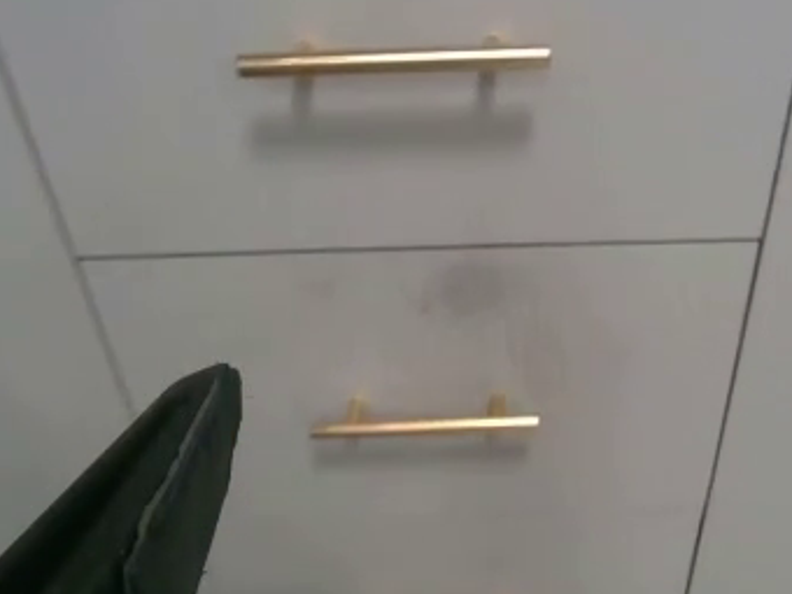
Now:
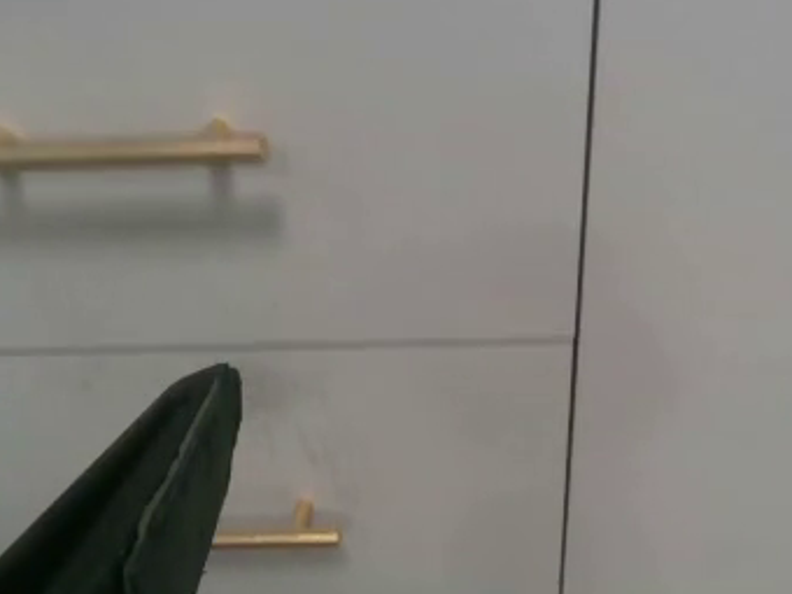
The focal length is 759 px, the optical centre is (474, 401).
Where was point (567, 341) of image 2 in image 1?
[754, 240]
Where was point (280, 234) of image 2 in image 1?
[525, 138]
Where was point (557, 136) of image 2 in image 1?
[770, 44]
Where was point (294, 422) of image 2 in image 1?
[503, 316]
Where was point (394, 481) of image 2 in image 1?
[579, 372]
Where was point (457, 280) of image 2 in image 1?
[667, 177]
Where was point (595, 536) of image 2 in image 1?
[743, 425]
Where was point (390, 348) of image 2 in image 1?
[598, 242]
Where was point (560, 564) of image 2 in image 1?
[708, 455]
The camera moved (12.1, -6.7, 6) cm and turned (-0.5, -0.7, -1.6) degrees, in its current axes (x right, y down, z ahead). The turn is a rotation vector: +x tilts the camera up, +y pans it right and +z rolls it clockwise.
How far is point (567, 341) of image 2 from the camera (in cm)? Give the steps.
In image 1: (754, 240)
Lens distortion: small
Corrected for the turn = (754, 240) rotated by (0.5, 0.7, 1.6) degrees = (770, 240)
Parallax in x = 770 - 567 = 203 px
Pixels from centre = 770 - 474 = 296 px
Depth = (focal length * move right - pixels from centre * move ahead) / parallax = (759 * 12.1 - 296 * 6) / 203 = (9183.9 - 1776) / 203 = 7407.9 / 203 = 36.5 cm
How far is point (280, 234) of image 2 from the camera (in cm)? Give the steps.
In image 1: (525, 138)
Lens distortion: small
Corrected for the turn = (525, 138) rotated by (0.5, 0.7, 1.6) degrees = (542, 132)
Parallax in x = 542 - 280 = 262 px
Pixels from centre = 542 - 474 = 68 px
Depth = (focal length * move right - pixels from centre * move ahead) / parallax = (759 * 12.1 - 68 * 6) / 262 = (9183.9 - 408) / 262 = 8775.9 / 262 = 33.5 cm
